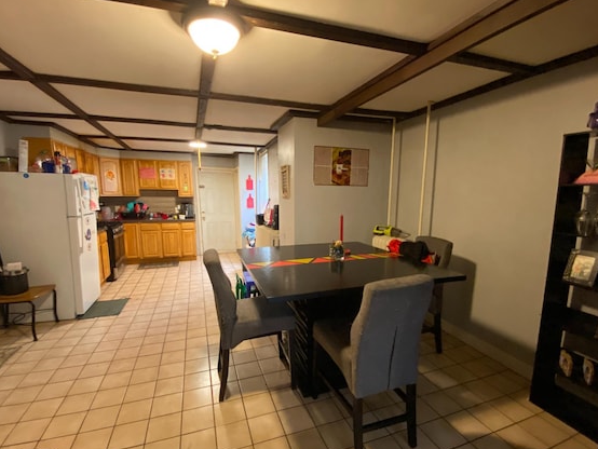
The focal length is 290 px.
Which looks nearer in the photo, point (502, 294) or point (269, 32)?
point (269, 32)

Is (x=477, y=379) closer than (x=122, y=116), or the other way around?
(x=477, y=379)

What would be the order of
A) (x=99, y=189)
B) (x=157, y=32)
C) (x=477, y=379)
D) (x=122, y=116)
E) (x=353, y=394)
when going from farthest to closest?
1. (x=99, y=189)
2. (x=122, y=116)
3. (x=477, y=379)
4. (x=157, y=32)
5. (x=353, y=394)

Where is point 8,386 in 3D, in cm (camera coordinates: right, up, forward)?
(-219, -122, 202)

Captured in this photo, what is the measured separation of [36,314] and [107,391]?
1868 millimetres

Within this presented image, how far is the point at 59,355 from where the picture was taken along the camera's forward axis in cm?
244

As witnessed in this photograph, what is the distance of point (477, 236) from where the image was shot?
2.66 metres

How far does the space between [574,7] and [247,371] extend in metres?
2.97

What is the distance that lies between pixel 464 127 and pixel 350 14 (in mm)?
1789

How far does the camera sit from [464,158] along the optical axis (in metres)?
2.79

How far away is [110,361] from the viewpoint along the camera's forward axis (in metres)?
2.38

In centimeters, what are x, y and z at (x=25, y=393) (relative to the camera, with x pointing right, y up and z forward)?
(-199, -123, 196)

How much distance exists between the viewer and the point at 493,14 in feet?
5.09

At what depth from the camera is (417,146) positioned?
11.2 ft

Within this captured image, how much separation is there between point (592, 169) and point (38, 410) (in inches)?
150

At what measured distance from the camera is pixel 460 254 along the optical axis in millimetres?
2825

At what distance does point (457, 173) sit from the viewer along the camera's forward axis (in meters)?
2.87

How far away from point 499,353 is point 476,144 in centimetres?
185

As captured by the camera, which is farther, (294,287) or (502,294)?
(502,294)

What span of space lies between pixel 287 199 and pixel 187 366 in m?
2.21

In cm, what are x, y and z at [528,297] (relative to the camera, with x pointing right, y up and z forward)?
(180, -58, 226)

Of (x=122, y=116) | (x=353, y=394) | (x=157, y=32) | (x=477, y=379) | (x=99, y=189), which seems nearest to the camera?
(x=353, y=394)

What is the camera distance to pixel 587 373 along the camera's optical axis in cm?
172
